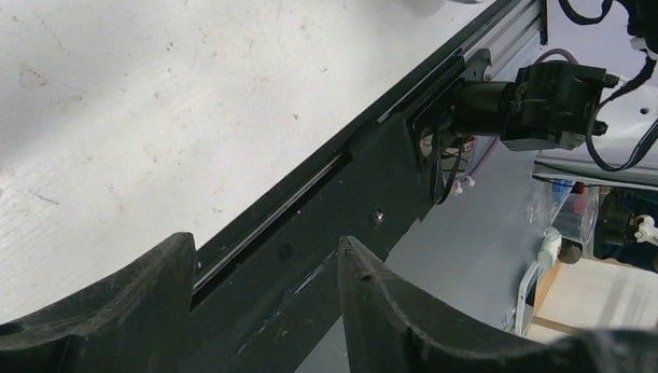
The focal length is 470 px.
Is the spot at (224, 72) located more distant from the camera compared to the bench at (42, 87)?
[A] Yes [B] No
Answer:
A
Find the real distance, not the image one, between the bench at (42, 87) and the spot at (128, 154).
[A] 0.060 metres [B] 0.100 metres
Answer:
A
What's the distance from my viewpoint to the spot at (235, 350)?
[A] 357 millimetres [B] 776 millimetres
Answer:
A
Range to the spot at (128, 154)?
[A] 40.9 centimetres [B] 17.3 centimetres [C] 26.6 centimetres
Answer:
C
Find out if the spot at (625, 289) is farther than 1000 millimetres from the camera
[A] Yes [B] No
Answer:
A
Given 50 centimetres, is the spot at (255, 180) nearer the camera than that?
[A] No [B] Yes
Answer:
B
